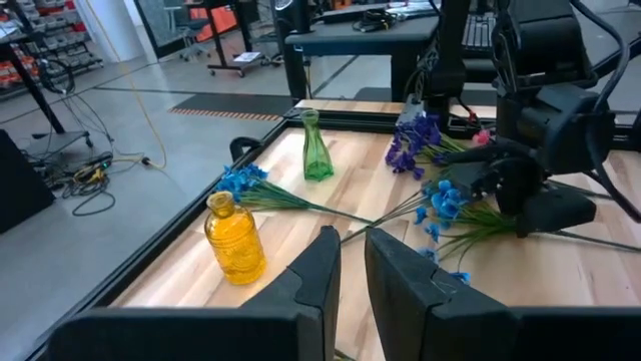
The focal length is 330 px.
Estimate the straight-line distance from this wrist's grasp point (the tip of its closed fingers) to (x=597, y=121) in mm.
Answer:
308

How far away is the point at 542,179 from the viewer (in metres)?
0.37

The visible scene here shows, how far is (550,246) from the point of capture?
43.8cm

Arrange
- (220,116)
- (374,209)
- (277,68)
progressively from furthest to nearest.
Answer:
(277,68) → (220,116) → (374,209)

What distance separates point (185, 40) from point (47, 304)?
475.4cm

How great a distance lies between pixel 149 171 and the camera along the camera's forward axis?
2.51m

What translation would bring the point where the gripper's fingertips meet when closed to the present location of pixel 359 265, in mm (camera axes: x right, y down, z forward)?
(40, 95, 343)

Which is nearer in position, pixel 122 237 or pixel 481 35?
pixel 481 35

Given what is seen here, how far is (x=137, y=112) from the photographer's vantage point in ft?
11.81

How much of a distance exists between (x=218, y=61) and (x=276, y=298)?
5207 mm

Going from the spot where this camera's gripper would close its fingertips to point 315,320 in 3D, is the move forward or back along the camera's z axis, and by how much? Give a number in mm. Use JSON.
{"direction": "back", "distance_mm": 60}

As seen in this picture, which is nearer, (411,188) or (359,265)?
(359,265)

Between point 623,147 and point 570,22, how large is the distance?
16.13 inches

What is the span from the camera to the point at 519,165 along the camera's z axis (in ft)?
1.22

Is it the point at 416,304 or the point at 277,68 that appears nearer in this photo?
the point at 416,304

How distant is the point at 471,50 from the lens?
913mm

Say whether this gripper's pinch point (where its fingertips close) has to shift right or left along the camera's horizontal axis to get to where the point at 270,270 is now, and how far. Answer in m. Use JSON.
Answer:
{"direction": "left", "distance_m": 0.085}

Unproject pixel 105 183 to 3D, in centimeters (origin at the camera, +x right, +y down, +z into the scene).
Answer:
(-166.0, -0.3, 245.1)

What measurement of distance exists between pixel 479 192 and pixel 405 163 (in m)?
0.22

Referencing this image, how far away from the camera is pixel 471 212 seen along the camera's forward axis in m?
0.48

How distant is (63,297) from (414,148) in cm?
186.5

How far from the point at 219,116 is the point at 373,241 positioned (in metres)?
3.37

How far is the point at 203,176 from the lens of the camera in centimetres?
236.4

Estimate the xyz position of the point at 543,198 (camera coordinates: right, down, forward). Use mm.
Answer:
(256, 17, 375)

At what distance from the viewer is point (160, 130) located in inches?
123.03

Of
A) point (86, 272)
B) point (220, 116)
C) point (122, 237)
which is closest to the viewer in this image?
point (86, 272)

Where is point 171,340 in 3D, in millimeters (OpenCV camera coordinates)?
(-17, 17, 36)
